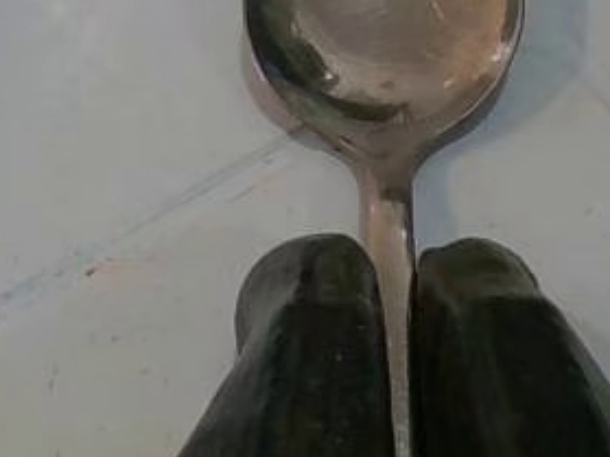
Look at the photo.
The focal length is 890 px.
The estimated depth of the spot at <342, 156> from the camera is 5 inches.
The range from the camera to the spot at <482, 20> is 5 inches.
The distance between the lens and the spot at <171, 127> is 5 inches.
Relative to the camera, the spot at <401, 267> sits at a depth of 4 inches.
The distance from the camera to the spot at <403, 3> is 5 inches.
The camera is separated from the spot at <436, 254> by 4 inches.
